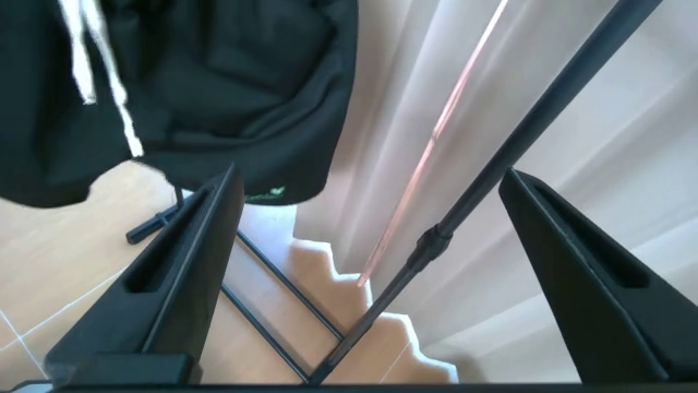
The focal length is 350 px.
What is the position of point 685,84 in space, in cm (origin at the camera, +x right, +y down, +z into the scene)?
(36.8, -12.1, 37.4)

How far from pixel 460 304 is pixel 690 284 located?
0.462 m

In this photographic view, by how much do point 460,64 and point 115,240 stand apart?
1.124 metres

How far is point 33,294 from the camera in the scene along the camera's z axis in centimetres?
96.5

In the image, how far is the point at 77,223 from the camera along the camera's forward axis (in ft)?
3.611

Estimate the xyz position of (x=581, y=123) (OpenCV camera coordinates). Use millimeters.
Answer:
(316, -96, 464)

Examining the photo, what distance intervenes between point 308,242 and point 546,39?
986mm

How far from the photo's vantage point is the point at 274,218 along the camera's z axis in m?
1.284

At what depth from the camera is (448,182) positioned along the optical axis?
678 mm

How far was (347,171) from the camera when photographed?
90.2cm

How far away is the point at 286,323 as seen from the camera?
1.097 metres

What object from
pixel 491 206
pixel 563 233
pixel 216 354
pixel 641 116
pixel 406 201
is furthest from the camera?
pixel 216 354

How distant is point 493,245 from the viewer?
0.720 m

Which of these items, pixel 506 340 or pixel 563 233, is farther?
pixel 506 340

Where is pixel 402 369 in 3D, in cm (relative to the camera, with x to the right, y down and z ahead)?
(18.1, 54.5, 109.7)

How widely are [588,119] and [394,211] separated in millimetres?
472

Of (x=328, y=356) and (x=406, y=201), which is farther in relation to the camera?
(x=328, y=356)

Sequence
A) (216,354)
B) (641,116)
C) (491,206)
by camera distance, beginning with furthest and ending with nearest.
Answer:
1. (216,354)
2. (491,206)
3. (641,116)

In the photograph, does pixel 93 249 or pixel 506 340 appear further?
pixel 93 249

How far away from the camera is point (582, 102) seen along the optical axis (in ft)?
1.470

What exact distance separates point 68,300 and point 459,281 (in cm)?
107.4

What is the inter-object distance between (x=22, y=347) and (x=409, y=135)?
1105mm

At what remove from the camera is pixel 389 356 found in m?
1.112
